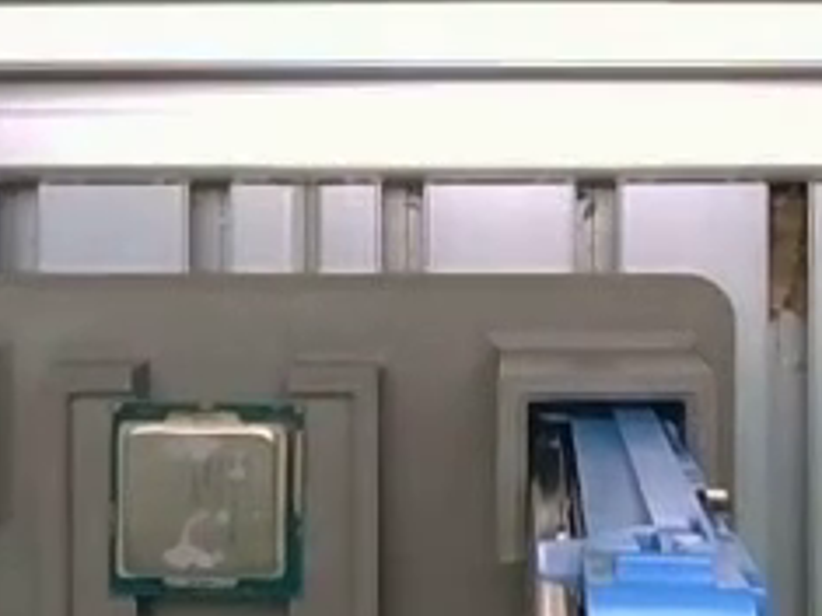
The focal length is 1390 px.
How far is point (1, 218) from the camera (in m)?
0.285
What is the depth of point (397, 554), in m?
0.276
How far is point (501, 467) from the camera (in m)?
0.259
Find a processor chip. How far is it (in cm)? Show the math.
Location: (201, 470)
Edges: (203, 594), (207, 409)
Span in pixels = sqrt((207 - 203)^2 + (594 - 409)^2) = 185 px
Physical span: about 3.6 cm
Distance from the camera = focal length * physical span / span in pixels = 1390 * 3.6 / 185 = 27.0 cm
